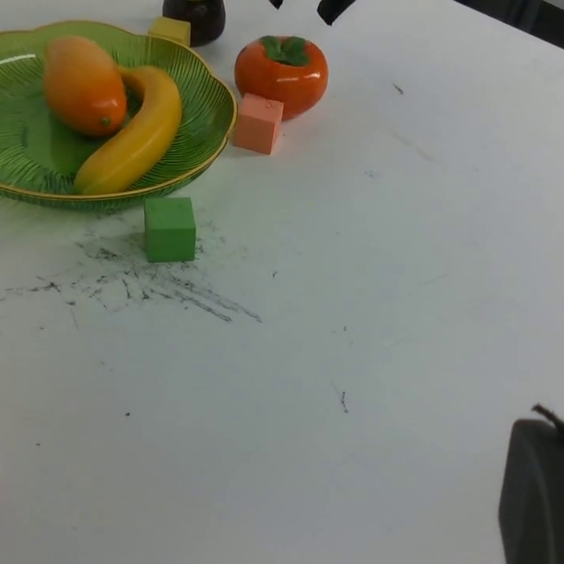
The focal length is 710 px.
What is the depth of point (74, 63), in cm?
56.3
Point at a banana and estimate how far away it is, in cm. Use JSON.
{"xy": [135, 150], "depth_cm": 54.5}
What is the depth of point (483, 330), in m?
0.526
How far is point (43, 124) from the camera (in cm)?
60.6
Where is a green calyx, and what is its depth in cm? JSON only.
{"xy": [284, 49], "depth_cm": 63.7}
